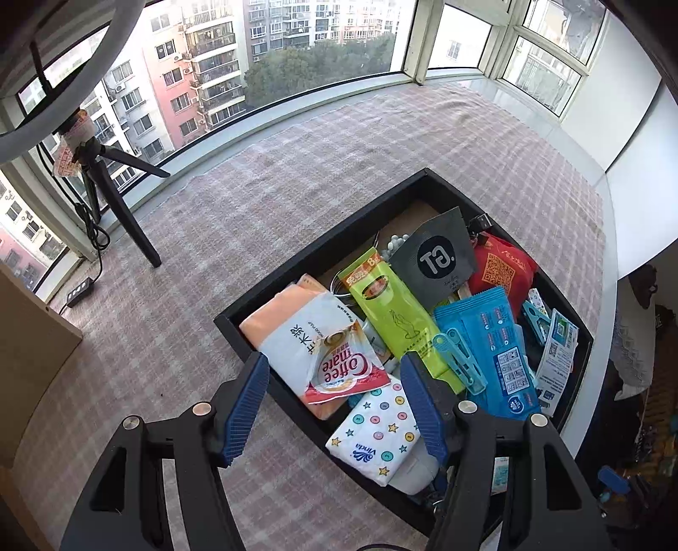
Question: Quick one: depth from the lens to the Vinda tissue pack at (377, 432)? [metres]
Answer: 0.161 metres.

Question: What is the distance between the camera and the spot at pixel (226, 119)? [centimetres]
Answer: 39.9 centimetres.

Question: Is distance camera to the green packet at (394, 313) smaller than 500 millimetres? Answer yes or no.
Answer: Yes.

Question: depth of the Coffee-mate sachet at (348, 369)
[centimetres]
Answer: 20.0 centimetres.

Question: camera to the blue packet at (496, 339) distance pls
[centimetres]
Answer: 18.0 centimetres.

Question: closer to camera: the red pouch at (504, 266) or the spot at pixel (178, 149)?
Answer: The red pouch at (504, 266).

